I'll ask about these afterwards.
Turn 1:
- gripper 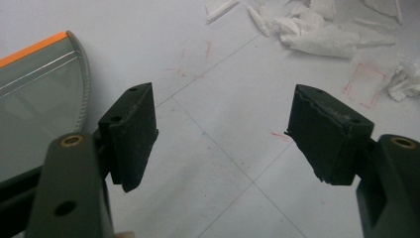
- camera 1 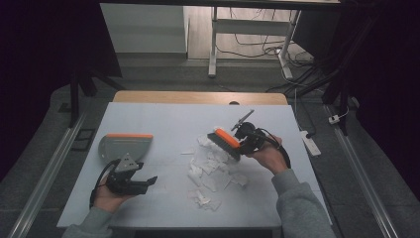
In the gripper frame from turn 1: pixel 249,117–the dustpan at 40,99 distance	6.8 inches.
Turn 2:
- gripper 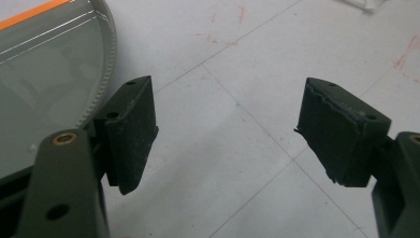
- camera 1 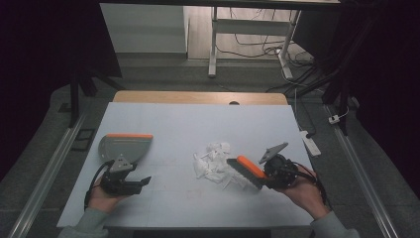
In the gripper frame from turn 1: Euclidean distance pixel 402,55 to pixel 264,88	5.6 inches.
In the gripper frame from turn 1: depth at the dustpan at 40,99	6.9 inches.
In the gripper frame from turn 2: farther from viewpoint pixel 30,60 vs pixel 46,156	Pixel 30,60.
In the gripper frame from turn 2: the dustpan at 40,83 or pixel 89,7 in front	The dustpan at 40,83.
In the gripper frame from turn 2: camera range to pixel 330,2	7.8 inches.
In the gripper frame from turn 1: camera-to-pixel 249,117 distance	6.8 inches.
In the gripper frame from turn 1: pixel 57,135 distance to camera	6.3 inches.
